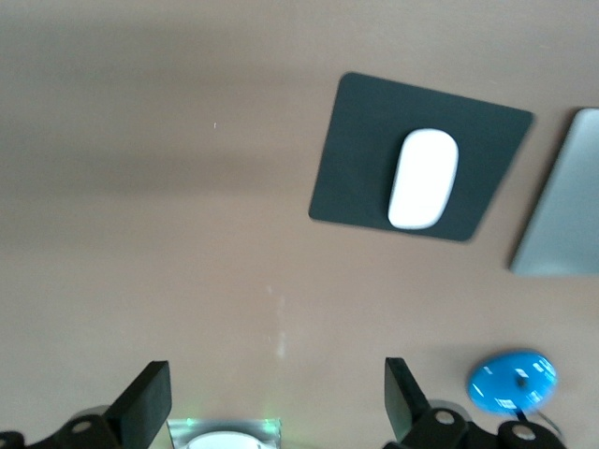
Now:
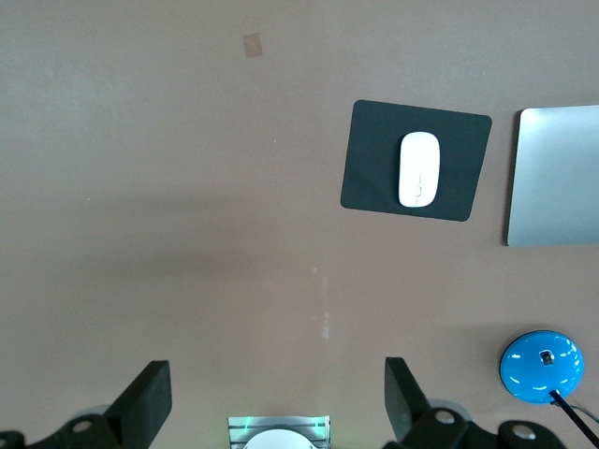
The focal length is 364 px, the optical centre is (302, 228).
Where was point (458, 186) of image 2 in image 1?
[466, 201]
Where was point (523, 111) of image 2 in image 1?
[582, 111]
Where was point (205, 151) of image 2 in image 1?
[108, 131]
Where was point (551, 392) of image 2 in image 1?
[516, 404]
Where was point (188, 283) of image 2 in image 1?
[104, 297]
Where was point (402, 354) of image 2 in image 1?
[366, 369]
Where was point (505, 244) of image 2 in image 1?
[506, 269]
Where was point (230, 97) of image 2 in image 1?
[142, 49]
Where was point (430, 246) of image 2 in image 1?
[417, 267]
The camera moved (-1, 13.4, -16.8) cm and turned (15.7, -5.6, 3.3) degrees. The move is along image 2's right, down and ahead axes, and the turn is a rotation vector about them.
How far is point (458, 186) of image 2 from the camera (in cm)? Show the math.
Same point in image 1: (466, 201)
Lens distortion: small
With the camera's turn undone = (466, 201) rotated by (-15.7, 5.6, -3.3) degrees = (515, 292)
Shift in y = 292 - 186 = 106 px
Pixels from centre = 292 - 228 = 64 px
Depth = (focal length * move down - pixels from centre * move ahead) / shift = (364 * 13.4 - 64 * (-16.8)) / 106 = (4877.6 - (-1075.2)) / 106 = 5952.8 / 106 = 56.2 cm
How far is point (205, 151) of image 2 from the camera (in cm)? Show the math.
Same point in image 1: (108, 131)
Lens distortion: small
With the camera's turn undone = (108, 131) rotated by (-15.7, 5.6, -3.3) degrees = (154, 244)
Shift in y = 244 - 151 = 93 px
Pixels from centre = 244 - 228 = 16 px
Depth = (focal length * move down - pixels from centre * move ahead) / shift = (364 * 13.4 - 16 * (-16.8)) / 93 = (4877.6 - (-268.8)) / 93 = 5146.4 / 93 = 55.3 cm
